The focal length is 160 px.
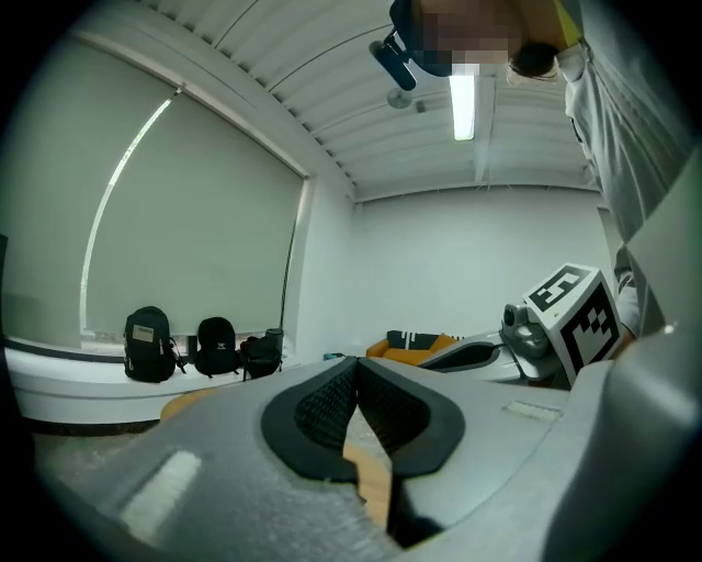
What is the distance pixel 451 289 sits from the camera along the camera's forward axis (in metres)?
1.929

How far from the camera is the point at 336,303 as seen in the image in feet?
7.409

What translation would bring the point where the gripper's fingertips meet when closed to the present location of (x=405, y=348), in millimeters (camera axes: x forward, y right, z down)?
(1861, 673, 851)

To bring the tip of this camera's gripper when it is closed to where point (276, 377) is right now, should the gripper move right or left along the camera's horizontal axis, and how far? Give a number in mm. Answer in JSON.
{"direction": "left", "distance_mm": 48}

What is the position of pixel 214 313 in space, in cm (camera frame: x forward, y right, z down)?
(109.6, -110.5, 28.6)

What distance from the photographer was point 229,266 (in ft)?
3.979

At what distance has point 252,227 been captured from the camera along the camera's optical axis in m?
1.385

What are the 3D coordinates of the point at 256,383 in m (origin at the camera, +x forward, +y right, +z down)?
(0.067, -0.048, 0.053)

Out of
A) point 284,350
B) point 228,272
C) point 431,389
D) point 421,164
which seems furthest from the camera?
point 421,164

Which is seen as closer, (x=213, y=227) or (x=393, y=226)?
(x=213, y=227)

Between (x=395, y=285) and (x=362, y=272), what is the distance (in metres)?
0.539

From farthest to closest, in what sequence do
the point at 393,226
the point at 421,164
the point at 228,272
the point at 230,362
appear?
1. the point at 393,226
2. the point at 421,164
3. the point at 228,272
4. the point at 230,362

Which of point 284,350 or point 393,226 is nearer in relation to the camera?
point 284,350

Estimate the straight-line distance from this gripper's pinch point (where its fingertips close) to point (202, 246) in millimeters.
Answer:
1476

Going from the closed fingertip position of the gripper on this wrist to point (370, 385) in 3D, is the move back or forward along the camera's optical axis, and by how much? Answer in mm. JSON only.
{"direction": "back", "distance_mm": 21}

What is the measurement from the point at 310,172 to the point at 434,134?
1.549 meters

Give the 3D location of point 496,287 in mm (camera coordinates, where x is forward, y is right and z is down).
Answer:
(1672, 1786, 114)

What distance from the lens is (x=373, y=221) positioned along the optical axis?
2563mm

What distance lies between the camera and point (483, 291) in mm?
1744

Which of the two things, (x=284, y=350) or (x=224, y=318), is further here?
(x=284, y=350)

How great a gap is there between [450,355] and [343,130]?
7.322 ft

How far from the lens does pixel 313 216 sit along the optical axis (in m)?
1.834

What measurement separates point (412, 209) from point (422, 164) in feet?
2.156

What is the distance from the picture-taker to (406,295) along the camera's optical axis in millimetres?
2174

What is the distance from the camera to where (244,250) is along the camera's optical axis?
132.5cm

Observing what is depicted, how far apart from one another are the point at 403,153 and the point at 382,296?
194.0 cm

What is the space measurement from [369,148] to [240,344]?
2.523 meters
